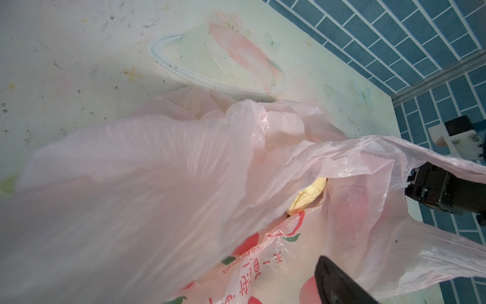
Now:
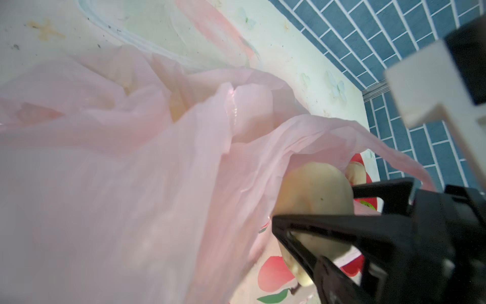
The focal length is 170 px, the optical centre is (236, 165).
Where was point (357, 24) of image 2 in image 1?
[382, 33]
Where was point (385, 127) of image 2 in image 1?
[419, 131]
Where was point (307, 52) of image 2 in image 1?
[330, 63]
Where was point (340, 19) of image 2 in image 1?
[363, 30]
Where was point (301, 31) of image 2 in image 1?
[324, 45]
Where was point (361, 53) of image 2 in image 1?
[388, 59]
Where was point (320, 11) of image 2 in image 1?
[342, 25]
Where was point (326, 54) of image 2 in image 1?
[349, 63]
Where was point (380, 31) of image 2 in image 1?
[408, 37]
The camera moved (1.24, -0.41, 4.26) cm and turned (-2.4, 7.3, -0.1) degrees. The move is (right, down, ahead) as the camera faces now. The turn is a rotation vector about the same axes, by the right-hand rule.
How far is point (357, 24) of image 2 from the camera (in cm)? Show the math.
Same point in image 1: (382, 33)
Lens distortion: small, but non-square pixels can throw off triangulation
Depth by eye: about 48.8 cm
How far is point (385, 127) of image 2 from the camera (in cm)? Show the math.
Same point in image 1: (419, 131)
Lens distortion: small
With the camera's turn undone = (419, 131) rotated by (2.4, -7.3, 0.1) degrees = (379, 128)
Disparity in x = 379 - 385 = -6 px, too small to triangulate
Depth by eye: about 64.7 cm
